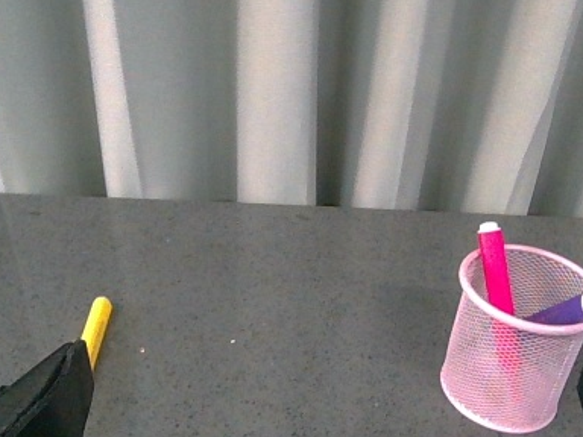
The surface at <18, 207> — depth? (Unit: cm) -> 65.1 centimetres
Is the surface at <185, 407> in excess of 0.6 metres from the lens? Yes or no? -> no
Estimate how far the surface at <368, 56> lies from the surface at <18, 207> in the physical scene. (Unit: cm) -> 40.4 centimetres
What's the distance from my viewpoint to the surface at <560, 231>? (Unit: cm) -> 65.7 centimetres
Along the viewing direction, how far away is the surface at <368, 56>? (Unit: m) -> 0.608 metres
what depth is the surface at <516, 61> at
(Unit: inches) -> 23.3 inches
